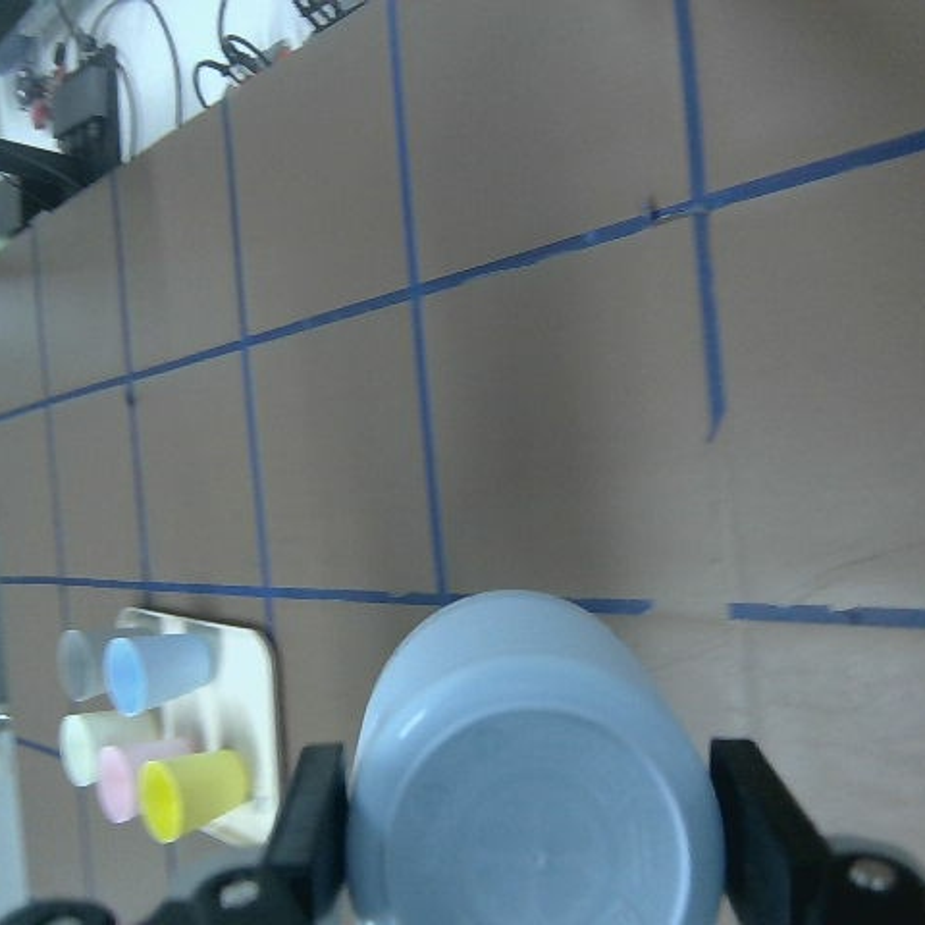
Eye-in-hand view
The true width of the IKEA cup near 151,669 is 7 cm.
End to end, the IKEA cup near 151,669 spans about 11 cm.
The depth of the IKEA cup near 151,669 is 86 cm.
